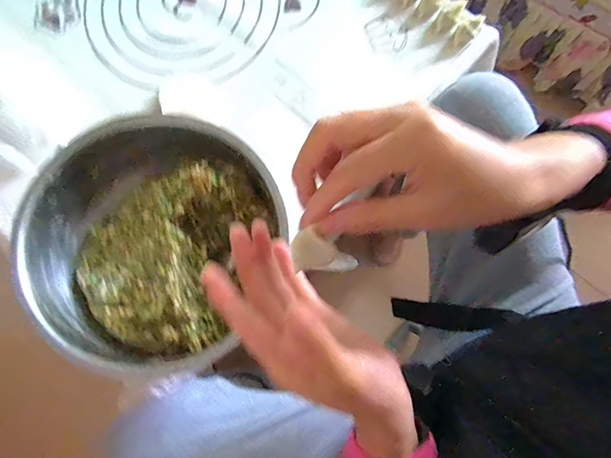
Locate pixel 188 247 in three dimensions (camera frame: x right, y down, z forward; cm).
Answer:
(-12.8, 2.1, 39.5)

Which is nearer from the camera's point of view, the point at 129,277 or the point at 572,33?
the point at 129,277

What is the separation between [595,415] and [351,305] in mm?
577

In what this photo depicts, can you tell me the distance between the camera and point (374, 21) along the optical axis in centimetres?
51.8

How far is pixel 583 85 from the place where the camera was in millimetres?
937

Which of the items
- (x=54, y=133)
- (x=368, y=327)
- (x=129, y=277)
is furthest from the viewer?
(x=368, y=327)

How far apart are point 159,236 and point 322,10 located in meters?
0.382

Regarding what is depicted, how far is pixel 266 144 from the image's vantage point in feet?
1.545

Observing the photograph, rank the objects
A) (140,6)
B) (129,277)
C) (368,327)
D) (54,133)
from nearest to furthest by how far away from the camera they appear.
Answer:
1. (129,277)
2. (54,133)
3. (140,6)
4. (368,327)

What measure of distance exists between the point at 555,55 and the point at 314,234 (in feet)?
3.343

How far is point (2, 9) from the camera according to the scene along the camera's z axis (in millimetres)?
526

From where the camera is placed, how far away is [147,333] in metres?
0.365

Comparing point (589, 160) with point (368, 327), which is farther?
point (368, 327)

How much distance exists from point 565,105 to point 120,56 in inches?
41.27

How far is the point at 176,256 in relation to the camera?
1.258ft

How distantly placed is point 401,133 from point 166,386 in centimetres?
39.3

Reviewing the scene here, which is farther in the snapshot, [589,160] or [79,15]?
[79,15]

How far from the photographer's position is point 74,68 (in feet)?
1.653

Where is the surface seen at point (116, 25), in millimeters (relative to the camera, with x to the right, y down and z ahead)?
(-263, -280, 517)

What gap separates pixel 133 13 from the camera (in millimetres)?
521

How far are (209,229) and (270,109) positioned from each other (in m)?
0.185

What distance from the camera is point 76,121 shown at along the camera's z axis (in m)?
0.483

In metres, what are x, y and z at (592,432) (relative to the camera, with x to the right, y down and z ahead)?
(0.218, 0.156, 0.284)
